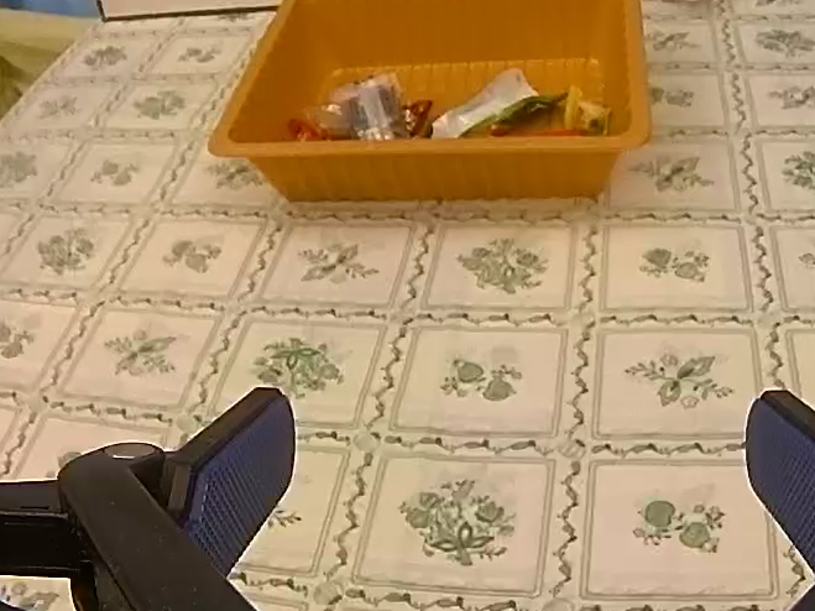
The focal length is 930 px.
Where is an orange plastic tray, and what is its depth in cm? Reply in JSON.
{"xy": [444, 35], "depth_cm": 71.0}
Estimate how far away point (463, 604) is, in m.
0.369
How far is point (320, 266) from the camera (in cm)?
55.5
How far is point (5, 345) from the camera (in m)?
0.509
